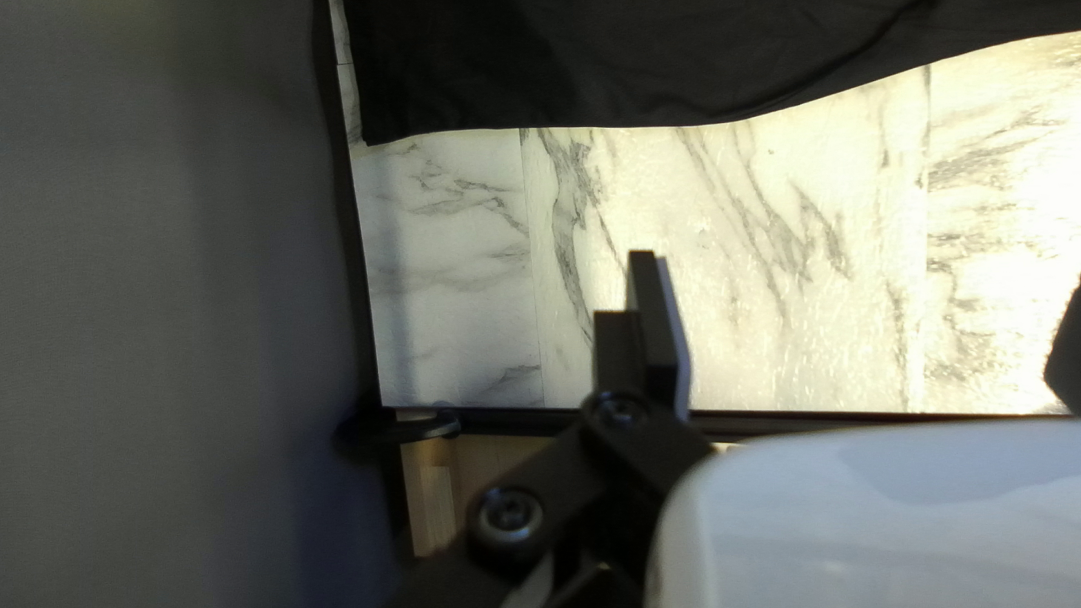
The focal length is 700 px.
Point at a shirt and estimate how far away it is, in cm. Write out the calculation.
Location: (668, 20)
Edges: (350, 30), (1078, 30)
Size in pixels = 1078 − 350 = 728 px
Physical size ≈ 53.7 cm
Distance = focal length × physical size / size in pixels = 700 × 53.7 / 728 = 51.6 cm
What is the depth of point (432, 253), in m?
0.609
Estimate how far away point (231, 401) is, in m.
0.510
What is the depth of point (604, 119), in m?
0.550
